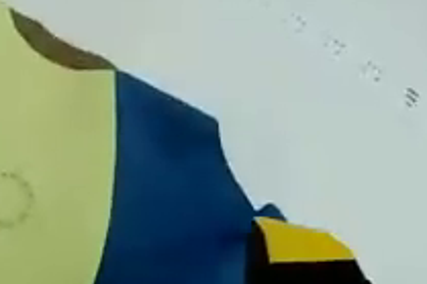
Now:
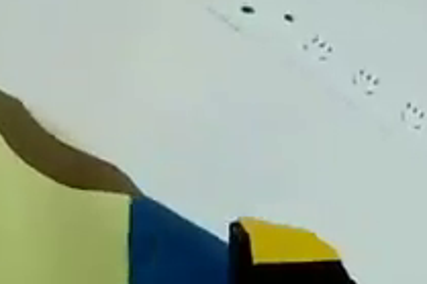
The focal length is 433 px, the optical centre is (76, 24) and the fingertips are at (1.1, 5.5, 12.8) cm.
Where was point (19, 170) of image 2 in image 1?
[44, 66]
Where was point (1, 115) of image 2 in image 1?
[27, 31]
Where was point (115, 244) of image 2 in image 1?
[110, 105]
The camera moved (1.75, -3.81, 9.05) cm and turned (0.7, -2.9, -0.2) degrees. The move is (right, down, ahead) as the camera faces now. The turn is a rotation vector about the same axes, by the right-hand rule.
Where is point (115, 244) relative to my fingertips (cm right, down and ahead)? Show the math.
Same point in image 1: (110, 105)
Lens distortion: too large to triangulate
Estimated depth ≈ 16.0 cm
Right of the camera ≈ 1.6 cm
Down from the camera ≈ 9.0 cm
From the fingertips = (right, down, depth) - fingertips = (1.6, 9.0, 16.0) - (1.1, 5.5, 12.8) = (0.5, 3.5, 3.2) cm
Between the fingers? no
